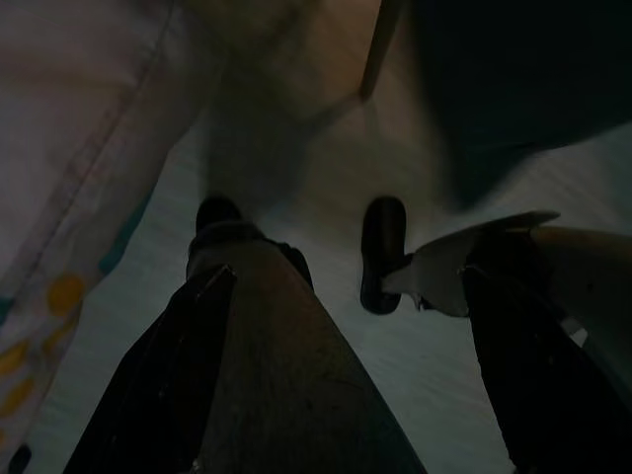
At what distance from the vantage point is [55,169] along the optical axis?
0.15m

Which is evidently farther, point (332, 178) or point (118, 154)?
point (332, 178)

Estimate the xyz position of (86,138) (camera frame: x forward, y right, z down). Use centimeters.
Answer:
(16.2, -9.4, -3.9)

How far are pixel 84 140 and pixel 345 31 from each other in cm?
49.0

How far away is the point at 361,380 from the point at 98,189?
135 millimetres

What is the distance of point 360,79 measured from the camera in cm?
56.7

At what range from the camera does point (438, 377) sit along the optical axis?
651mm

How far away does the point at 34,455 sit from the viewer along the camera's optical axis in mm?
526

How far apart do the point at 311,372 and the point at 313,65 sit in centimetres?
51.6

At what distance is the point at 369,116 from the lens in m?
0.58

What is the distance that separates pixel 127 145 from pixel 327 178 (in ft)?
1.36

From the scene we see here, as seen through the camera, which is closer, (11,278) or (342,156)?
(11,278)

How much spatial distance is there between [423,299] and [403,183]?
204mm

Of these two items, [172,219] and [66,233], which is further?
[172,219]

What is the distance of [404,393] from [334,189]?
1.125 ft

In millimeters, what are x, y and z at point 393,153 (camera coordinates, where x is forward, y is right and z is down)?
(601, 110, -123)

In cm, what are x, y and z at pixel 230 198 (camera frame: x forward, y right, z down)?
(55.6, -12.3, -5.1)

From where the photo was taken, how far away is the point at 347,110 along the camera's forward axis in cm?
57.4

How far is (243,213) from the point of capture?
1.843ft

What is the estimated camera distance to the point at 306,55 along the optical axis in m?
0.55

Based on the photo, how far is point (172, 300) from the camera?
0.09m
